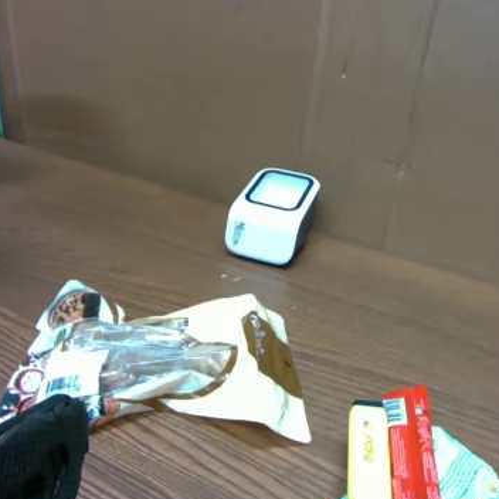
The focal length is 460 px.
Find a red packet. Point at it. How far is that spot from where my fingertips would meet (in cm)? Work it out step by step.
Where the fingertips would meet: pixel (308, 420), depth ≈ 9.5 cm
Red packet: pixel (406, 401), depth ≈ 32.7 cm
Ahead = object depth - fingertip depth = 32.7 - 9.5 = 23.2 cm
Right of the fingertips ≈ 6.9 cm
Down from the fingertips ≈ 7.2 cm
Straight-line distance = √(ahead² + right² + down²) = √(23.2² + 6.9² + 7.2²) = 25.3 cm
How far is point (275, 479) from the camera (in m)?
0.295
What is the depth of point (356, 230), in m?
0.666
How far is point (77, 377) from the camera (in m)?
0.310
